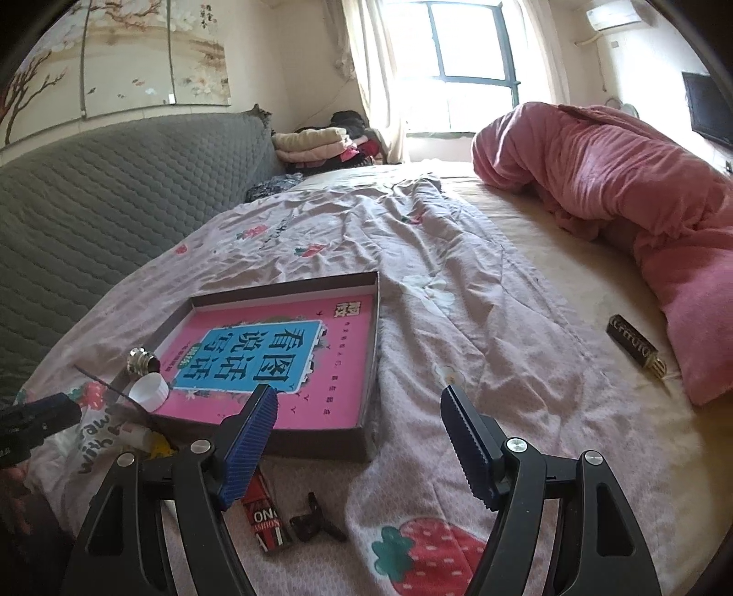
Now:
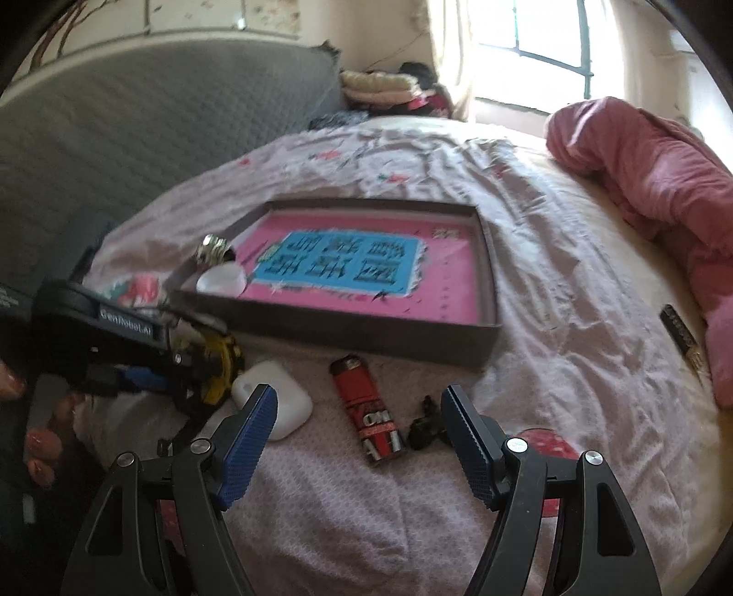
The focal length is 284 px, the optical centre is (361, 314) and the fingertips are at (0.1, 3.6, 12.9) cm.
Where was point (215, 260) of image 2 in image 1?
[142, 370]
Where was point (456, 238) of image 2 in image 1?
[357, 312]
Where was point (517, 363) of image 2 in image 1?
[395, 455]
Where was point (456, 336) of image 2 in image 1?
[328, 437]
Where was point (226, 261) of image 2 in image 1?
[151, 371]
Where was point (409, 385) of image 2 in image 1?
[296, 483]
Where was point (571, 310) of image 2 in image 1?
[483, 366]
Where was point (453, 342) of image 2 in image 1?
[328, 442]
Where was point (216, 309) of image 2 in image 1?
[145, 420]
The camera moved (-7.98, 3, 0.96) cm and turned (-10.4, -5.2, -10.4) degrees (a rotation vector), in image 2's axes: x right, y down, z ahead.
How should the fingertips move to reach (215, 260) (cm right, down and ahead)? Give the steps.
In image 1: (142, 370)
Lens distortion: too large to triangulate
Depth ≈ 27.0 cm
Right of the camera ≈ -15.5 cm
Down from the camera ≈ -5.8 cm
From the fingertips = (right, down, depth) - fingertips = (-15.5, -5.8, 27.0) - (0.1, 3.6, 12.9) = (-15.6, -9.4, 14.1) cm
Would the fingertips close on that exact spot? no
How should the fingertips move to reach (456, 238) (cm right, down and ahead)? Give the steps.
In image 1: (357, 312)
Lens distortion: too large to triangulate
Depth ≈ 31.1 cm
Right of the camera ≈ 11.1 cm
Down from the camera ≈ -9.0 cm
From the fingertips = (right, down, depth) - fingertips = (11.1, -9.0, 31.1) - (0.1, 3.6, 12.9) = (11.0, -12.6, 18.2) cm
Would the fingertips close on that exact spot? no
